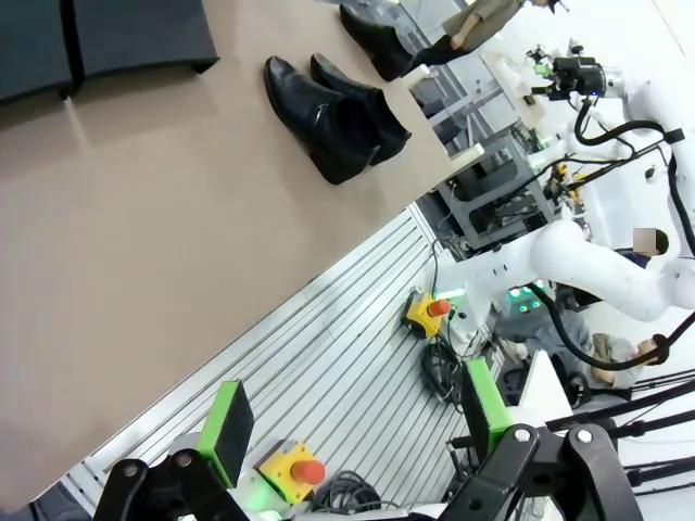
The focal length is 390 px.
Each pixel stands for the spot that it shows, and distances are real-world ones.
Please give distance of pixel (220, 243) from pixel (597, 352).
My estimate is 296.2 centimetres.

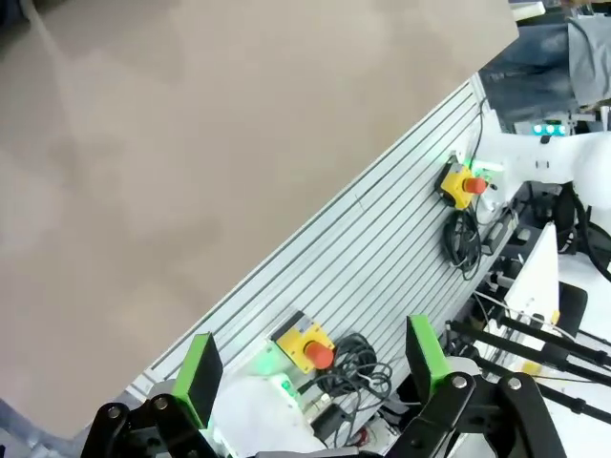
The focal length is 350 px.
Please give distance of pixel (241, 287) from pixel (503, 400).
My estimate is 49.7 centimetres.

